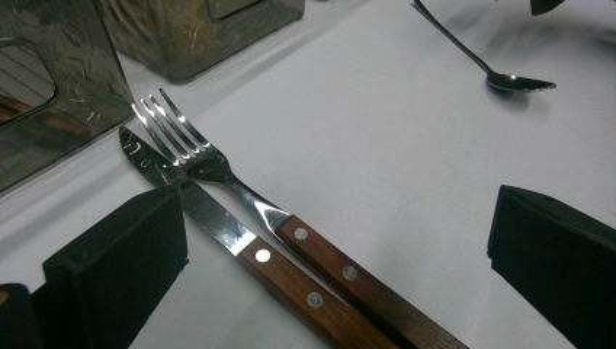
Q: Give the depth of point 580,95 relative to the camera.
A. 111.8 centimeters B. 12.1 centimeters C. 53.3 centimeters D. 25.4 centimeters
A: D. 25.4 centimeters
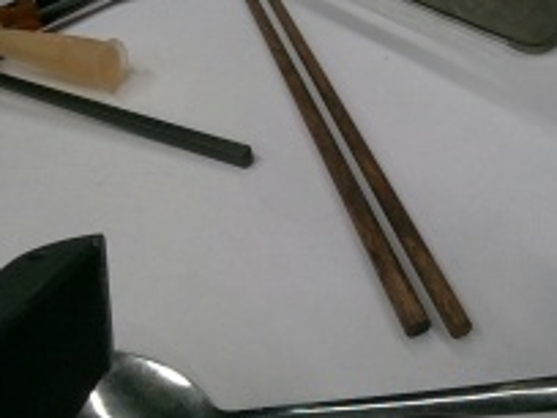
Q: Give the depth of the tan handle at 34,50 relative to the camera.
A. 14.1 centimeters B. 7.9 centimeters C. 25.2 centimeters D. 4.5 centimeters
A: C. 25.2 centimeters
